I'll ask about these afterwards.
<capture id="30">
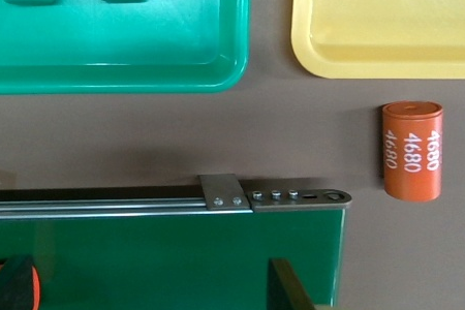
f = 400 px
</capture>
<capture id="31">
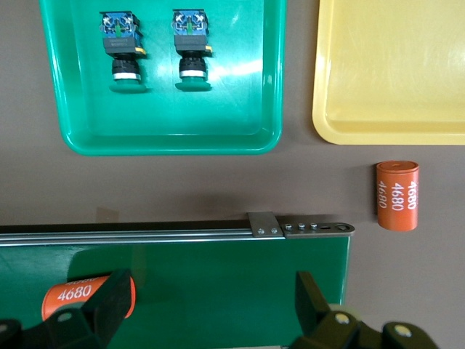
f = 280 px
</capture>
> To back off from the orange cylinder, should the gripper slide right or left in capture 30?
Left.
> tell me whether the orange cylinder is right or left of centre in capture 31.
Right.
